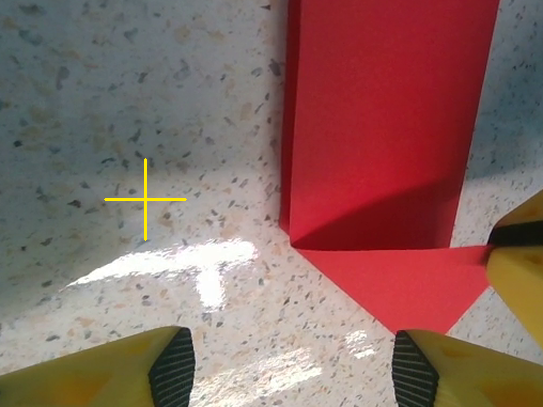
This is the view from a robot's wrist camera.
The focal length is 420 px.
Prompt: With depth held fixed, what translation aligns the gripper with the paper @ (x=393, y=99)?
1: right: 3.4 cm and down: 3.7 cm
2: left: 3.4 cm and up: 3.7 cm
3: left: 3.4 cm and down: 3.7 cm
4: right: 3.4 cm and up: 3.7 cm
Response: 4

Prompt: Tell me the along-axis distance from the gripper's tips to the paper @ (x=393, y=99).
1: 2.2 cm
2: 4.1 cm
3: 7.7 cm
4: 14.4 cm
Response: 3

